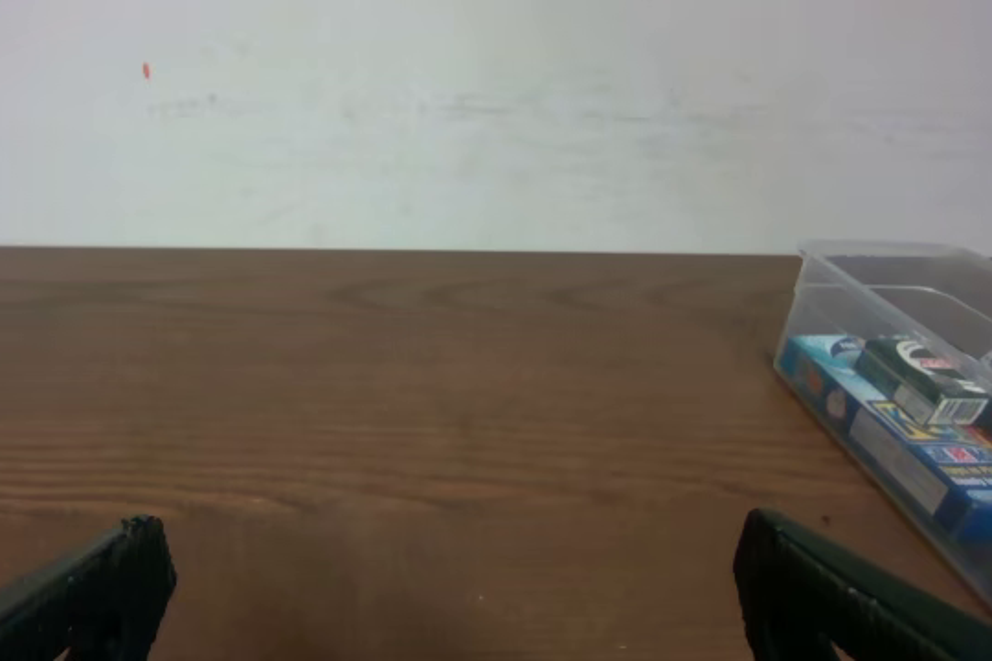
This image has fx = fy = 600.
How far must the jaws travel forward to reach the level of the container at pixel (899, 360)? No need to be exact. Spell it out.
Nine inches

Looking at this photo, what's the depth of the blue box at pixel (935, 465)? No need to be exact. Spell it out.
Twelve inches

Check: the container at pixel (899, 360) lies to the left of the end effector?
No

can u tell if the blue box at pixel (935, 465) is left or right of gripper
Right

